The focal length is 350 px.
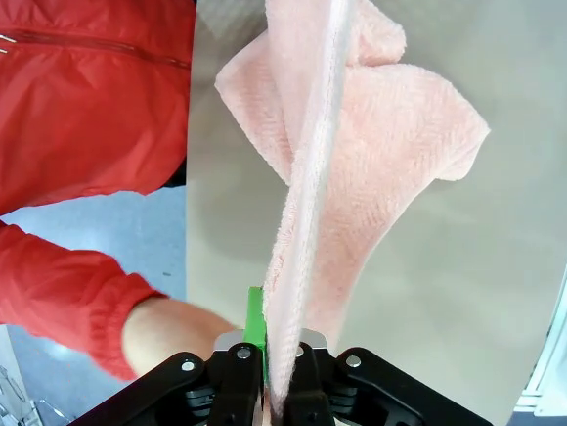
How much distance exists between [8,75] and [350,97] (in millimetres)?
355

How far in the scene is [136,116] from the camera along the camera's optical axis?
0.431 m

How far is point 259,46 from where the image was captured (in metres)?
0.474

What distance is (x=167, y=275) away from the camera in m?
1.696

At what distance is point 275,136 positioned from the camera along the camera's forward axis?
0.495 meters

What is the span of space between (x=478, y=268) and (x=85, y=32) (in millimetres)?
578

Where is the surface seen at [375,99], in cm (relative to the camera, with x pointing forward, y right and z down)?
(36.9, 10.2, -12.5)

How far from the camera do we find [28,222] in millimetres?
2042

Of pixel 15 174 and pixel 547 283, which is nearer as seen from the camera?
pixel 15 174

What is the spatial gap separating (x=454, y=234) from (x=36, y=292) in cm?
50.1

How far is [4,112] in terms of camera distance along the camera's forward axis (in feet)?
0.851

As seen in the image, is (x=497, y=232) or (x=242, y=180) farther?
(x=242, y=180)

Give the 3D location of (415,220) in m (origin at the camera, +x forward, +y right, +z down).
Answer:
(0.458, 0.179, 0.011)

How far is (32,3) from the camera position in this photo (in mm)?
246

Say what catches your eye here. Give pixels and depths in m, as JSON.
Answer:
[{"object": "towel", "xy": [352, 139], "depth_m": 0.378}]

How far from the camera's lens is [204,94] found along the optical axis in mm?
519

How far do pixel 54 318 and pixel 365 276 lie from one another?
39.7 cm
